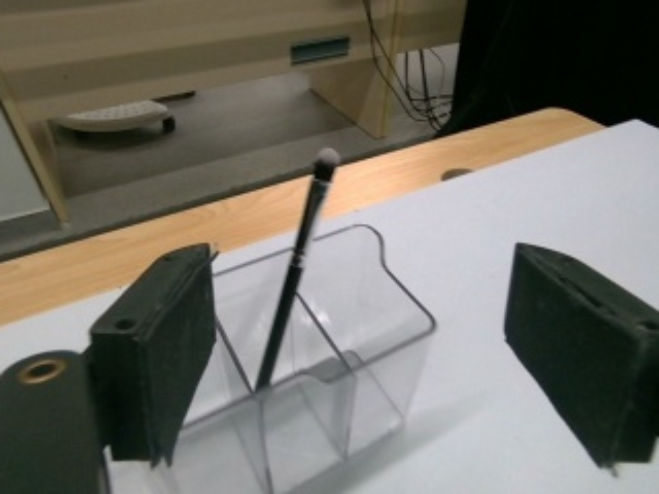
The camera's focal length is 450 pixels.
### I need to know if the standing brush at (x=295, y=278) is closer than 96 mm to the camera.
no

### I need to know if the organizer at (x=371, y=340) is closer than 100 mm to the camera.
no

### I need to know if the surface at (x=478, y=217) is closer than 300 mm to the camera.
no

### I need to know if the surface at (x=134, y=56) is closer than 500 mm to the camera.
no

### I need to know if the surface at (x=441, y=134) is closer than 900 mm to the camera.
no

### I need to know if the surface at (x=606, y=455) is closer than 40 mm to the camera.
no

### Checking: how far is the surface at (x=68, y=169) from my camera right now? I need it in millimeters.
1551 mm or so.

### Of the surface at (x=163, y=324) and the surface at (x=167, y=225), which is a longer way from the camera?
The farther one is the surface at (x=167, y=225).

